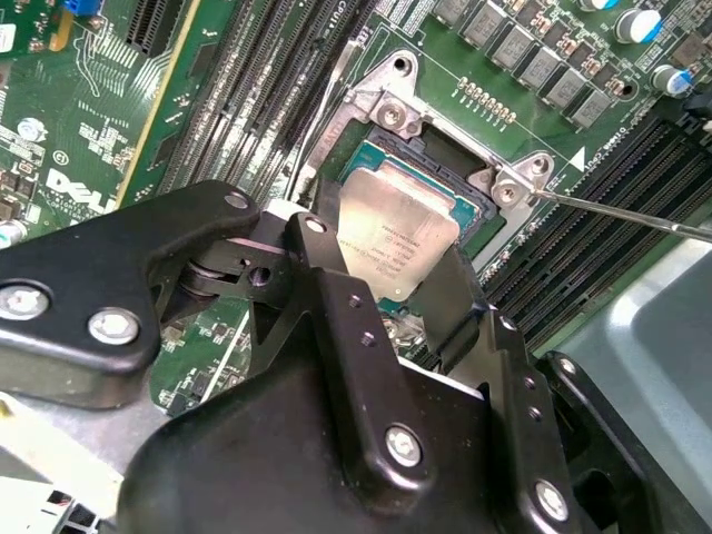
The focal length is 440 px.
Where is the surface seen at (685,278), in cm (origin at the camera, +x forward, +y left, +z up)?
(15.6, -11.9, -0.5)

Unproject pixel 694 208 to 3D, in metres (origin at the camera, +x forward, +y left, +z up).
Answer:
(0.150, -0.117, 0.019)

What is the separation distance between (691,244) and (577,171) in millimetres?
53

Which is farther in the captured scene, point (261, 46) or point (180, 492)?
point (261, 46)

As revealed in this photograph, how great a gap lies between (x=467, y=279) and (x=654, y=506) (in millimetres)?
72

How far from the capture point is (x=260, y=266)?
0.104 m

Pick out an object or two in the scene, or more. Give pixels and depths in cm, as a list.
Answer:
- cpu (397, 236): 14.9 cm
- socket (421, 159): 14.4 cm

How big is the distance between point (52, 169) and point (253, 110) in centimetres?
7.8

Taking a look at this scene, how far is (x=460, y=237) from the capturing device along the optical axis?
156mm

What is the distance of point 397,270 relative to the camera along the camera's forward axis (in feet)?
0.513

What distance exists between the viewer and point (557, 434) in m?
0.083

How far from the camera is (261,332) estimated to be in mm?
105

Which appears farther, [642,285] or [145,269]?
[642,285]

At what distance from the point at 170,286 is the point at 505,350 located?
7.7cm

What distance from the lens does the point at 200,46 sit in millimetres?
113

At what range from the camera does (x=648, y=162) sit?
14.5cm

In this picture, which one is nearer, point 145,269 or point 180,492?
point 180,492

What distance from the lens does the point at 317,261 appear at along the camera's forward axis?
0.096 meters
